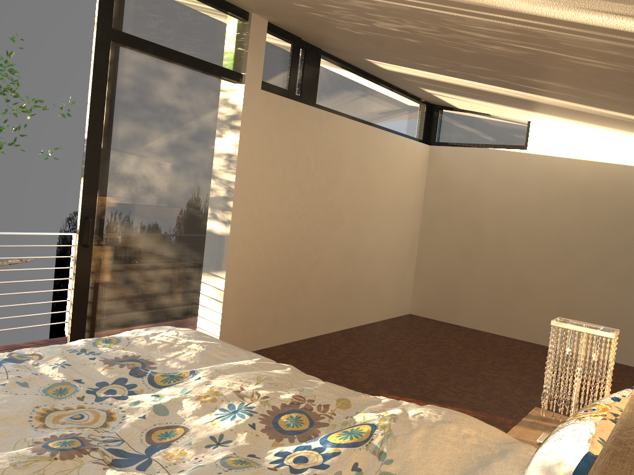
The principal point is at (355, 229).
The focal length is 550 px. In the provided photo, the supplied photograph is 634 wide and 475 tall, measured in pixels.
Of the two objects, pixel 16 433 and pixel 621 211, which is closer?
pixel 16 433

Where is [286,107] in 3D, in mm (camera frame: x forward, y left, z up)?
(4223, 526, 943)

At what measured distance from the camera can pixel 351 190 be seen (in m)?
5.10

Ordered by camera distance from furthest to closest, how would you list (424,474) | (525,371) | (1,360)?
(525,371) → (1,360) → (424,474)

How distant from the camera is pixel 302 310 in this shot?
471cm

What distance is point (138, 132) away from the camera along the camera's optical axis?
3.23 meters

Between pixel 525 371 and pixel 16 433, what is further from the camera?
pixel 525 371

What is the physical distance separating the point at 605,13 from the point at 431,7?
82 centimetres

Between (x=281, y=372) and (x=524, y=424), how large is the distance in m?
1.19

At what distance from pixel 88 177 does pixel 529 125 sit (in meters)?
4.38

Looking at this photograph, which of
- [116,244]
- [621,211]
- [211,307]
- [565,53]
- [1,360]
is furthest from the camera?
[621,211]

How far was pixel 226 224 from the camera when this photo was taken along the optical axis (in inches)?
154

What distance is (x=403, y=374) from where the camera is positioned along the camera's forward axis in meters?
4.10

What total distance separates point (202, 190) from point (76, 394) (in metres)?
2.17

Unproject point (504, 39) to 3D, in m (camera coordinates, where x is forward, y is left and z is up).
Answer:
(2.88, -0.79, 1.00)

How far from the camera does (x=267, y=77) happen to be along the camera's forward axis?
13.3 ft

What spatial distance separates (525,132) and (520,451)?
4795mm

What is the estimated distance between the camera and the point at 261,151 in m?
4.06

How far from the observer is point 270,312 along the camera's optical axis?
4360 millimetres

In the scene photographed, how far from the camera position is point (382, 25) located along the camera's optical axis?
323cm

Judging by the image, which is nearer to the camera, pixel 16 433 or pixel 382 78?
pixel 16 433

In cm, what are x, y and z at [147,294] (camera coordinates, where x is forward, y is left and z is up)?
(342, 130, -41)

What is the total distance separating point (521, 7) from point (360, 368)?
9.09 ft
